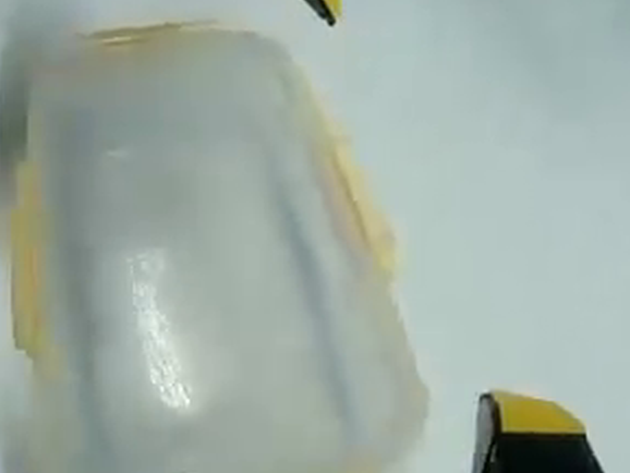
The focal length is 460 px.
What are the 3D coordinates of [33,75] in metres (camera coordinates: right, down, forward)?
(-0.165, -0.094, 0.223)

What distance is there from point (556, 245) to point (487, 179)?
65 millimetres

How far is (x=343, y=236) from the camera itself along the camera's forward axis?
223 millimetres

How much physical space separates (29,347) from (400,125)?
9.30 inches

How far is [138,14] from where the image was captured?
26.5cm

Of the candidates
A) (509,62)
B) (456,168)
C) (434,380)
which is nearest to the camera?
(434,380)

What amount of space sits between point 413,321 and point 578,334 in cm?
12.1

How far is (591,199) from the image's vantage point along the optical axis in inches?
11.83

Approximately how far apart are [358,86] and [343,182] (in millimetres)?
78

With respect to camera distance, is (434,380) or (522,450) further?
(434,380)

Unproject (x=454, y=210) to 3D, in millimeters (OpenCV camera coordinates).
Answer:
(81, -13, 258)

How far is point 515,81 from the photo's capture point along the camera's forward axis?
0.335 m

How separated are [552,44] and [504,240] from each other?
0.843 ft

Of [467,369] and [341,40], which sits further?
[341,40]

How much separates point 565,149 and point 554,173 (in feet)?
0.112

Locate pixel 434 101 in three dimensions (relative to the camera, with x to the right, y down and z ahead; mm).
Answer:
(84, -87, 295)

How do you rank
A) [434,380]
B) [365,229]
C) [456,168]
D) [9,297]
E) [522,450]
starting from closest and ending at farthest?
[522,450], [9,297], [434,380], [365,229], [456,168]

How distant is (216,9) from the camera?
0.284 meters

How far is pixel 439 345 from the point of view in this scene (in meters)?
0.221

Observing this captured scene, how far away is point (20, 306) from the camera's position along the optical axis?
0.559ft

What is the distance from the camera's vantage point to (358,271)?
0.717 ft

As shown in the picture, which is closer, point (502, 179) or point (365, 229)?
point (365, 229)

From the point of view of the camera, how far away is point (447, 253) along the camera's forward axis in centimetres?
24.5
